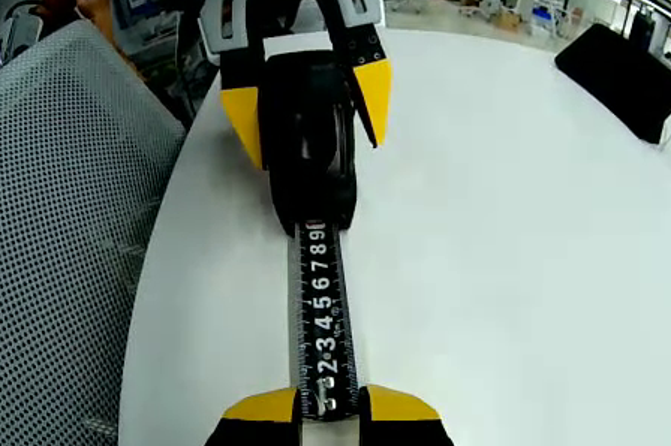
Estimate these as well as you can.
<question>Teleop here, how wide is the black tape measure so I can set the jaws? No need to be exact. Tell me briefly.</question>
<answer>The black tape measure: about 2 cm.</answer>
